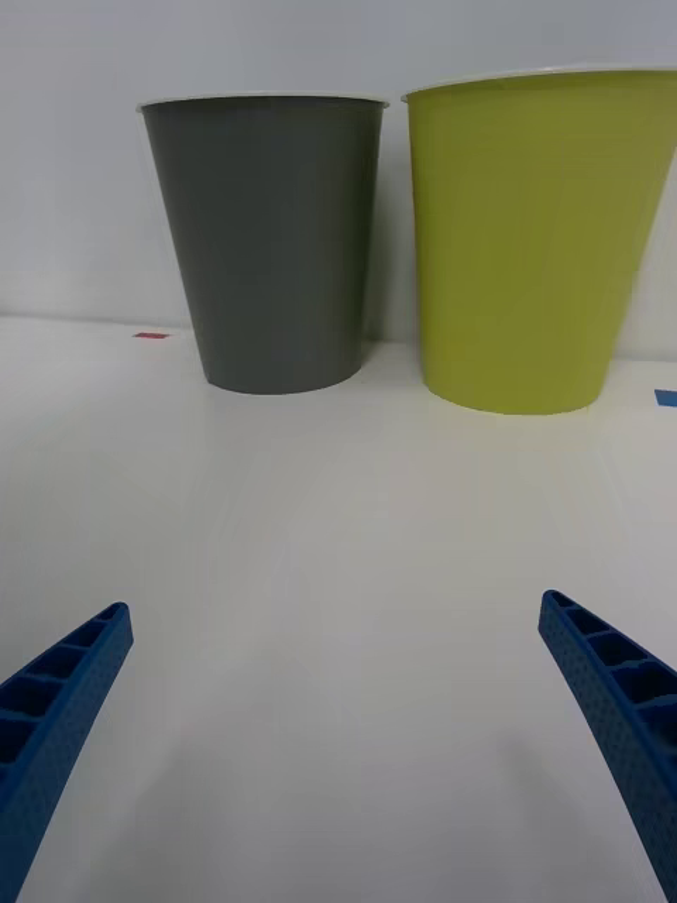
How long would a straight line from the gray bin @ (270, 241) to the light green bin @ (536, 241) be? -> 7.8 in
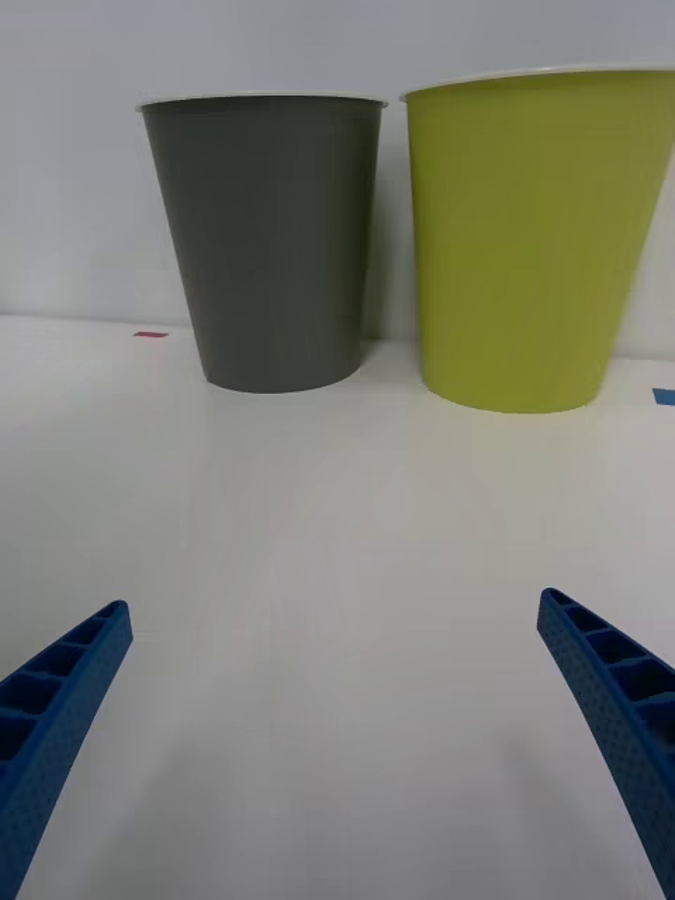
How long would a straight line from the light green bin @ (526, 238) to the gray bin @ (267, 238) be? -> 7.6 in
